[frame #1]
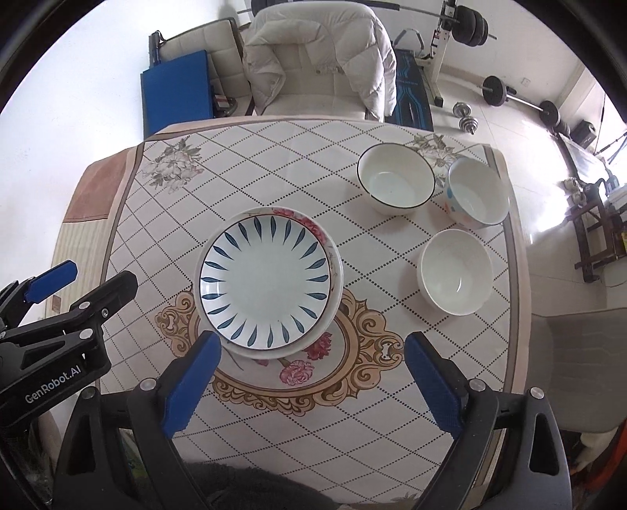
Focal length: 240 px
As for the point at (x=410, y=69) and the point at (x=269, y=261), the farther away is the point at (x=410, y=69).
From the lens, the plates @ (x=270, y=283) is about 324 millimeters away.
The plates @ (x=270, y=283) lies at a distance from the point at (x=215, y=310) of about 85 millimeters.
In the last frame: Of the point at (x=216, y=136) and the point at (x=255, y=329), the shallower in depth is the point at (x=255, y=329).
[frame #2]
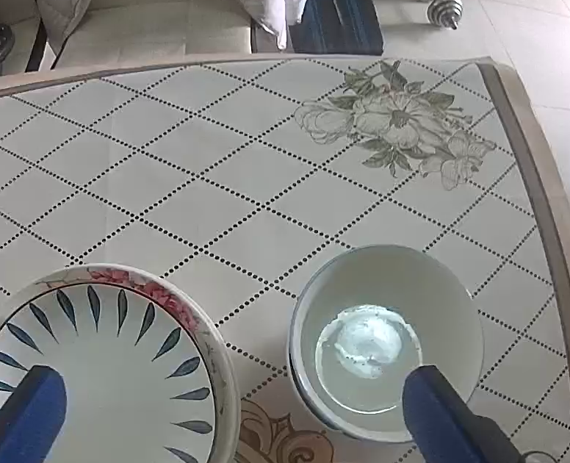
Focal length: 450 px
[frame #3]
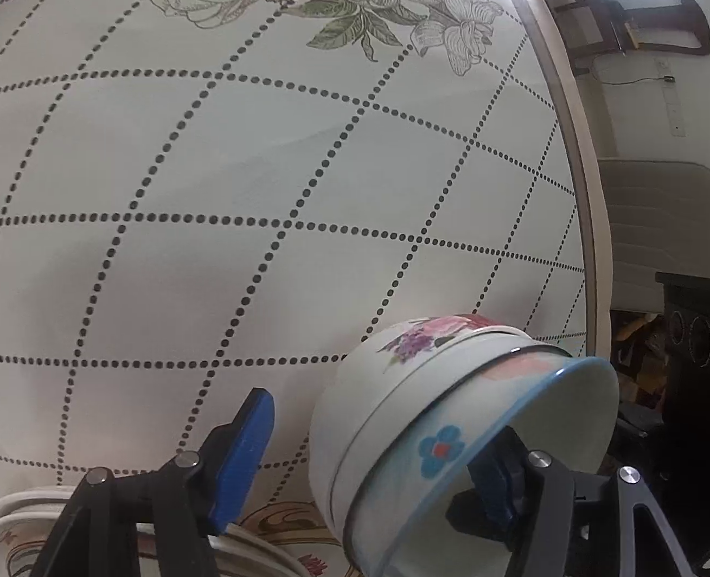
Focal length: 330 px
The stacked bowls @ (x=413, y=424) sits 77 millimeters from the camera.
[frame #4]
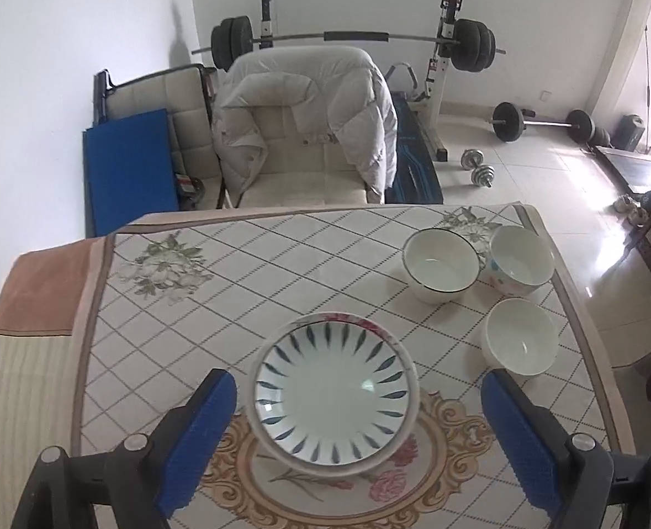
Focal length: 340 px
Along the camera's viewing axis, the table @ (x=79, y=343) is 450 millimeters out.
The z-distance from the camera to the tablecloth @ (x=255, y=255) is 539 millimeters.
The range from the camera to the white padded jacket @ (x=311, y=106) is 929 millimeters.
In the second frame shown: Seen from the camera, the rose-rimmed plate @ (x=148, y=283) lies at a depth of 298 millimeters.
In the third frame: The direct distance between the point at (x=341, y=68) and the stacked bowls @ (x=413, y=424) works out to 135 millimeters.
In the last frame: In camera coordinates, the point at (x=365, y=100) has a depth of 896 millimeters.
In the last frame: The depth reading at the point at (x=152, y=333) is 462 millimeters.
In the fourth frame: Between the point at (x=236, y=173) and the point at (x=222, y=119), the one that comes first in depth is the point at (x=222, y=119).
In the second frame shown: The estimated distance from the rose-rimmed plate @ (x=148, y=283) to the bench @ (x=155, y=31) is 722 millimeters.
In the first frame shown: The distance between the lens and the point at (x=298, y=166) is 385 millimeters.
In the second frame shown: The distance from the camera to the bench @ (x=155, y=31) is 839 millimeters.
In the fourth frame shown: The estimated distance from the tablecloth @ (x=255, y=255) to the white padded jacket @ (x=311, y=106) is 602 millimeters.
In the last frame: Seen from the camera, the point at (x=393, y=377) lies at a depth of 382 millimeters.
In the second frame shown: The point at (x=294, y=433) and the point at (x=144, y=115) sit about 306 millimeters from each other.
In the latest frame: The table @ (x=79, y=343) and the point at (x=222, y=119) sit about 746 millimeters from each other.
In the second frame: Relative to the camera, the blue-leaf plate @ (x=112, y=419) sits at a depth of 280 millimeters.
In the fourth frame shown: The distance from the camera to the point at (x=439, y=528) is 291 millimeters.
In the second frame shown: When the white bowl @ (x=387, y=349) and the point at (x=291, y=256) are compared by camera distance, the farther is the point at (x=291, y=256).
